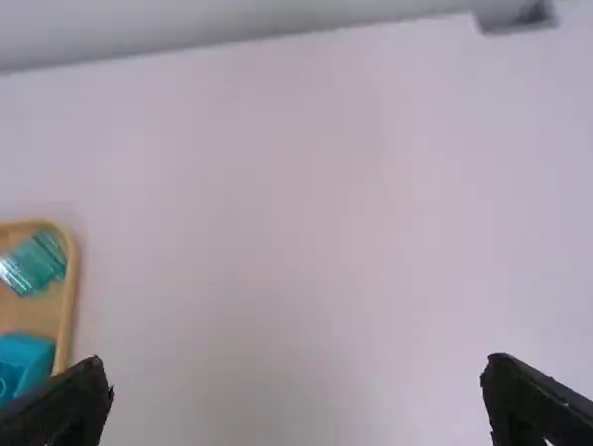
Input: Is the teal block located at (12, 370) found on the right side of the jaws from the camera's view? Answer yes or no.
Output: No.
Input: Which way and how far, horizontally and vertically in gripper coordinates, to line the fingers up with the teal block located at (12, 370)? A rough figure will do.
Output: Aligning the claw with the teal block located at (12, 370) in the gripper's frame takes 0.16 metres to the left and 0.09 metres down.
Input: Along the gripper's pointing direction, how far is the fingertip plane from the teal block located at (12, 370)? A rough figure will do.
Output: The teal block located at (12, 370) is 0.09 metres ahead.
